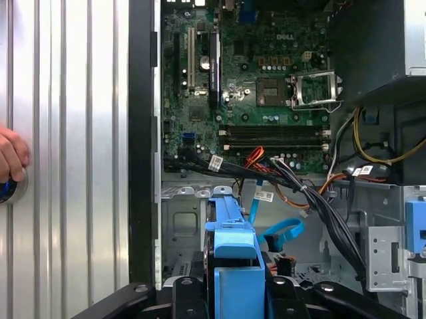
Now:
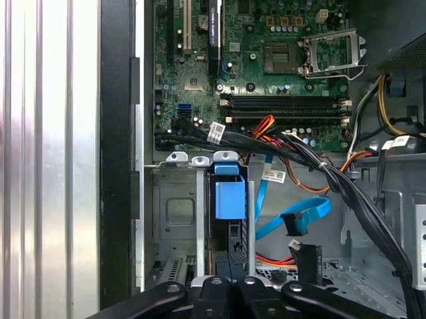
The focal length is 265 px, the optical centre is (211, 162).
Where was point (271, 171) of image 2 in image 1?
[262, 192]
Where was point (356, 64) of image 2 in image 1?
[334, 100]
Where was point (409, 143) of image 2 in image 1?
[372, 172]
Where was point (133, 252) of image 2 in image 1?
[153, 264]
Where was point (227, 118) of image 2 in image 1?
[225, 146]
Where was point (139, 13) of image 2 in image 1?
[156, 82]
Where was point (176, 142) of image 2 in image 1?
[182, 168]
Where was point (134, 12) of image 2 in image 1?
[152, 81]
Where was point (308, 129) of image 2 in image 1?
[294, 154]
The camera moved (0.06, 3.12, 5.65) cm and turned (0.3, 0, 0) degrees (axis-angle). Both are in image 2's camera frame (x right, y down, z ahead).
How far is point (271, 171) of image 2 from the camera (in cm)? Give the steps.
Match in image 1: (262, 192)
Lens distortion: small
Corrected for the turn = (262, 192) rotated by (-0.3, 0, 0) degrees = (262, 193)
Parallax in y = 193 − 171 = 22 px
Pixels from centre = 193 − 162 = 31 px
Depth = (focal length × move down − pixels from centre × move ahead) / parallax = (265 × 3.12 − 31 × 5.65) / 22 = (826.8 − 175.15) / 22 = 651.65 / 22 = 29.6 cm
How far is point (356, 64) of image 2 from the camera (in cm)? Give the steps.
Match in image 1: (334, 100)
Lens distortion: small
Corrected for the turn = (334, 100) rotated by (-0.3, 0, 0) degrees = (334, 101)
Parallax in y = 101 − 64 = 37 px
Pixels from centre = 101 − 162 = -61 px
Depth = (focal length × move down − pixels from centre × move ahead) / parallax = (265 × 3.12 − (-61) × 5.65) / 37 = (826.8 − (-344.65)) / 37 = 1171.45 / 37 = 31.7 cm
